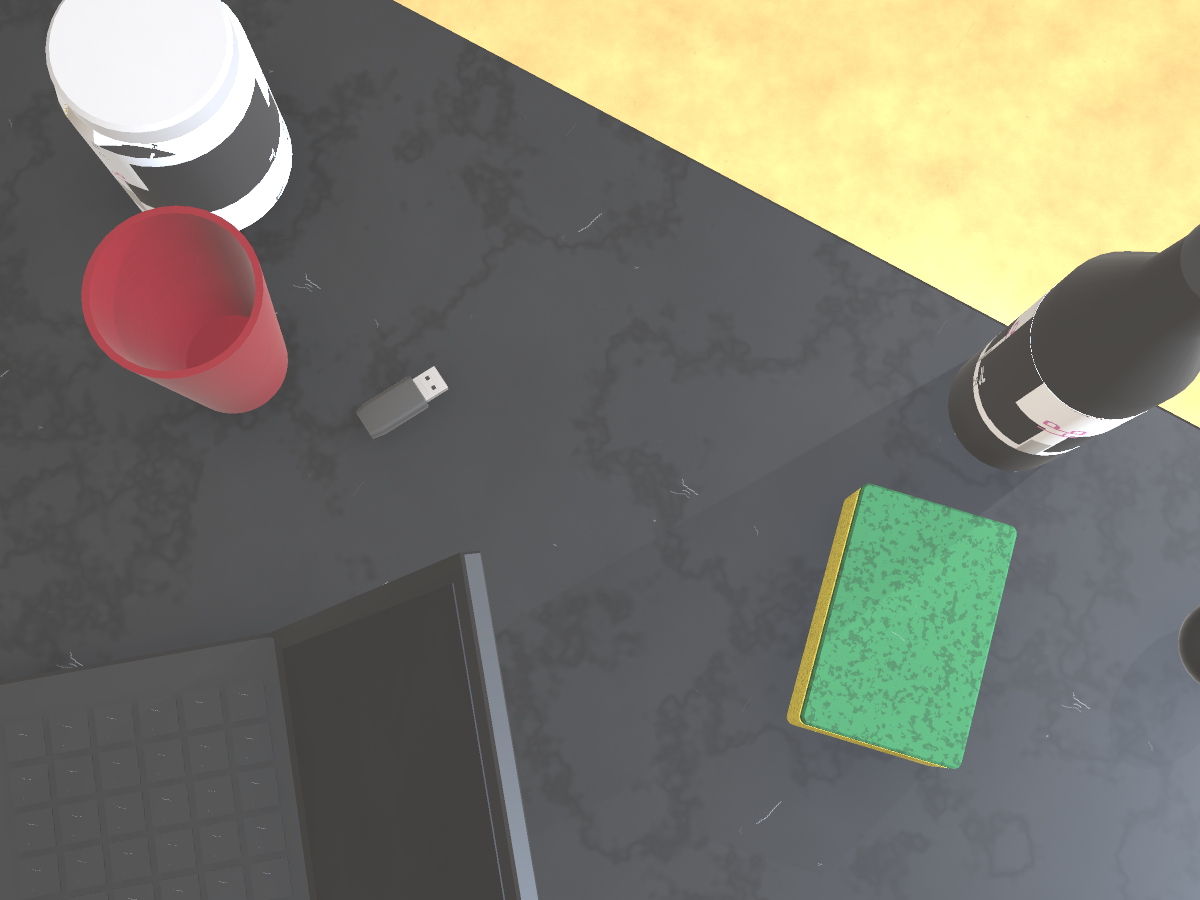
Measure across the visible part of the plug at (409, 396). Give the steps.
Real size: about 4.1 cm
Edge pixels: (364, 425), (441, 377)
Size in pixels = sqrt((441 - 364)^2 + (425 - 377)^2) = 91 px
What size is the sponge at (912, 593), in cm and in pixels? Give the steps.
Real size: about 10.8 cm
Edge pixels: (871, 748), (936, 504)
Size in pixels = sqrt((936 - 871)^2 + (748 - 504)^2) = 253 px
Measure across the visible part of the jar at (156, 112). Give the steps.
Real size: about 7.5 cm
Edge pixels: (88, 143), (259, 67)
Size in pixels = sqrt((259 - 88)^2 + (143 - 67)^2) = 187 px
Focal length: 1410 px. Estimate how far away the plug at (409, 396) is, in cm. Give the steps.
Depth = focal length * real size / size in pixels = 1410 * 4.1 / 91 = 63.5 cm
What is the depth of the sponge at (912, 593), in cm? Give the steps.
Depth = focal length * real size / size in pixels = 1410 * 10.8 / 253 = 60.2 cm
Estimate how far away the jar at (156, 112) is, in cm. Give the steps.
Depth = focal length * real size / size in pixels = 1410 * 7.5 / 187 = 56.6 cm
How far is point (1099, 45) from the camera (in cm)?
136.3
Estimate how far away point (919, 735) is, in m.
0.592
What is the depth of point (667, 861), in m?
0.618
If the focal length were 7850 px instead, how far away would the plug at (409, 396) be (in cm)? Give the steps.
Depth = focal length * real size / size in pixels = 7850 * 4.1 / 91 = 353.7 cm
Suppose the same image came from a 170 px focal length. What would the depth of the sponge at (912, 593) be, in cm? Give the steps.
Depth = focal length * real size / size in pixels = 170 * 10.8 / 253 = 7.3 cm
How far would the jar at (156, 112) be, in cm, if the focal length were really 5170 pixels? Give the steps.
Depth = focal length * real size / size in pixels = 5170 * 7.5 / 187 = 207.4 cm
